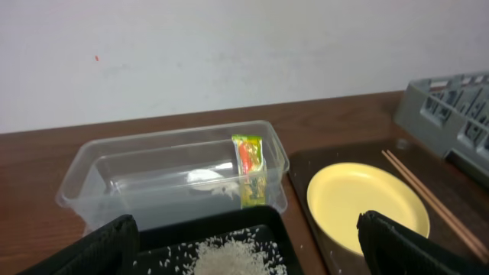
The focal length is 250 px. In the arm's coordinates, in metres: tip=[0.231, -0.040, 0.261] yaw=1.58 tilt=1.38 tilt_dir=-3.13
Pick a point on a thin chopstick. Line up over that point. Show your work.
Thin chopstick: at (476, 245)
Going straight down, the gripper lands: below the image
Offset right in the image: about 0.336 m
Offset up in the image: about 0.139 m
Image right, in the arm's axes = (cos(yaw), sin(yaw)) = (cos(1.58), sin(1.58)) = (-0.009, 1.000)
Image up, in the arm's axes = (-sin(yaw), cos(yaw)) = (-1.000, -0.009)
Move = offset right * image right + offset up * image up = 0.336 * (-0.009, 1.000) + 0.139 * (-1.000, -0.009) = (-0.142, 0.335) m
New position = tip + move = (0.231, -0.040) + (-0.142, 0.335) = (0.089, 0.295) m
Length of the move = sqrt((-0.142)^2 + 0.335^2) = 0.364 m
Already lined up (within 0.02 m)? 0.364 >= 0.02, so no
